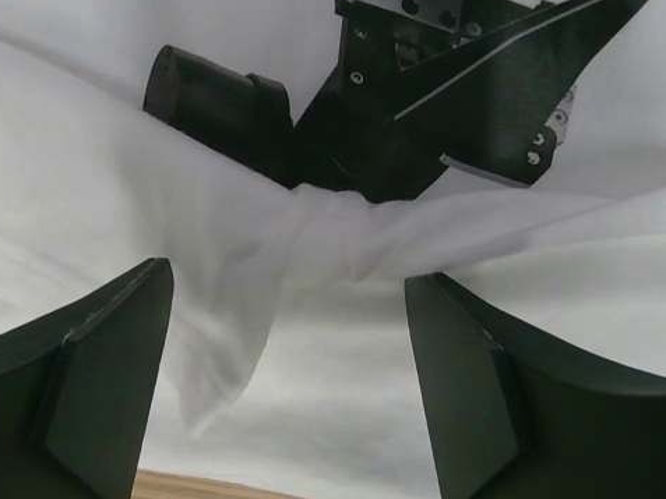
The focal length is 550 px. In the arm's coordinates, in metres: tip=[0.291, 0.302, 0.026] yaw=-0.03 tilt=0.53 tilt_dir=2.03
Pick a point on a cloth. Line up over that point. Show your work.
Cloth: pixel (9, 186)
Spot straight below the gripper: (285, 275)
Offset right in the picture ≈ -0.087 m
Offset up in the picture ≈ 0.017 m
Picture right, in the arm's axes = (cos(yaw), sin(yaw)) = (cos(-0.03), sin(-0.03)) = (1.000, -0.030)
Picture up, in the arm's axes = (-sin(yaw), cos(yaw)) = (0.030, 1.000)
Move = offset right * picture right + offset up * picture up = -0.087 * (1.000, -0.030) + 0.017 * (0.030, 1.000) = (-0.086, 0.020) m
Goal = tip + move = (0.291, 0.302) + (-0.086, 0.020) = (0.205, 0.322) m
Distance to move = sqrt((-0.086)^2 + 0.020^2) = 0.088 m
Lined up already (within 0.02 m)? 0.088 >= 0.02, so no
